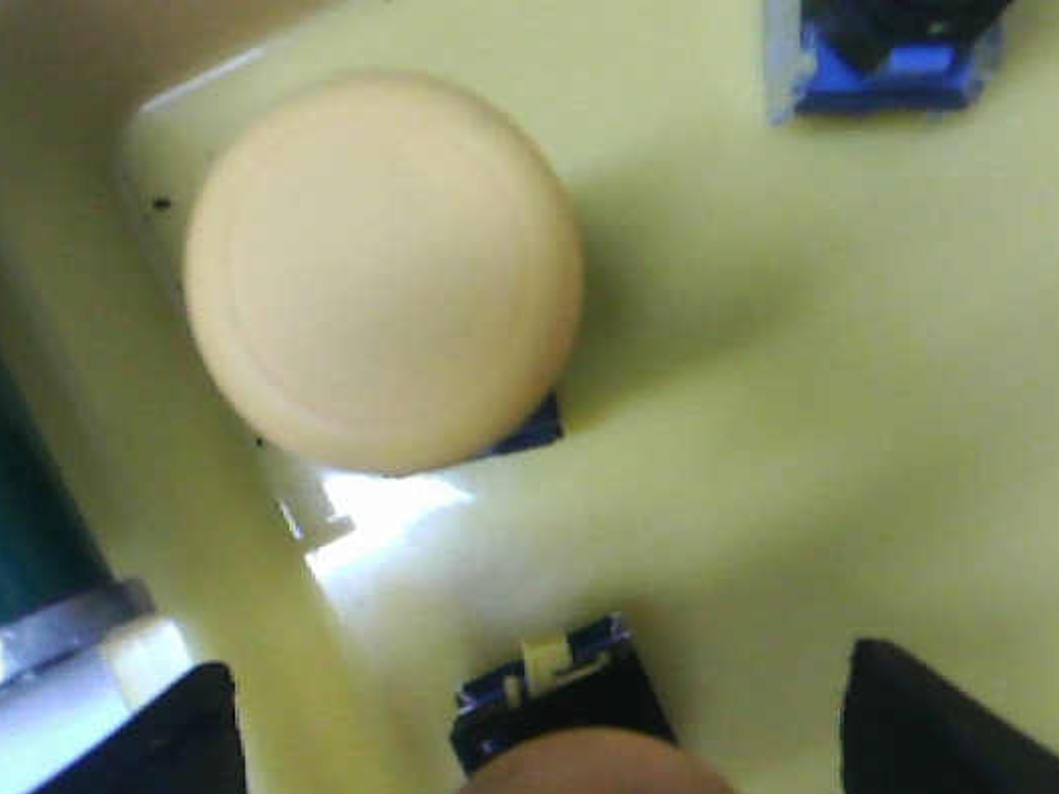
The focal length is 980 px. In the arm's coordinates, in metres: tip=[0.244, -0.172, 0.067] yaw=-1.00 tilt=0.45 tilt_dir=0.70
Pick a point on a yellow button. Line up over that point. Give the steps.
Yellow button: pixel (382, 262)
Spot straight below the gripper: (553, 728)
Gap right in the picture ≈ -0.014 m
Gap up in the picture ≈ 0.049 m
Picture right, in the arm's axes = (cos(yaw), sin(yaw)) = (cos(-1.00), sin(-1.00)) = (0.540, -0.841)
Picture up, in the arm's axes = (-sin(yaw), cos(yaw)) = (0.841, 0.540)
Move = gap right * picture right + gap up * picture up = -0.014 * (0.540, -0.841) + 0.049 * (0.841, 0.540) = (0.034, 0.038) m
Target = tip + move = (0.244, -0.172) + (0.034, 0.038) = (0.278, -0.134) m
Distance to move = sqrt(0.034^2 + 0.038^2) = 0.051 m
Already lined up (within 0.02 m)? 0.051 >= 0.02, so no
